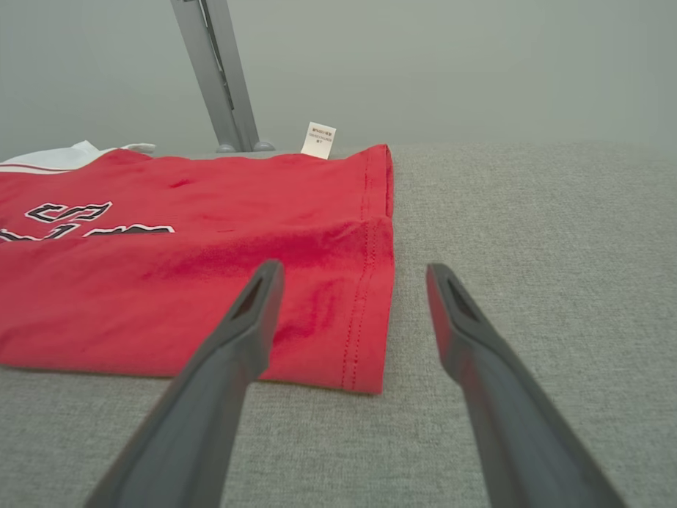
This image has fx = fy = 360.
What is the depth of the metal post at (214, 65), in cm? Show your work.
Physical size: about 7.9 cm
Opposite edges: (194, 72), (239, 58)
Apparent size = sqrt((239 - 194)^2 + (72 - 58)^2) = 47 px
Distance from the camera = focal length * physical size / apparent size = 360 * 7.9 / 47 = 60.5 cm
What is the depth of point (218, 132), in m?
0.658
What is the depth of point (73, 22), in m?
0.532
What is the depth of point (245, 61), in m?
0.575
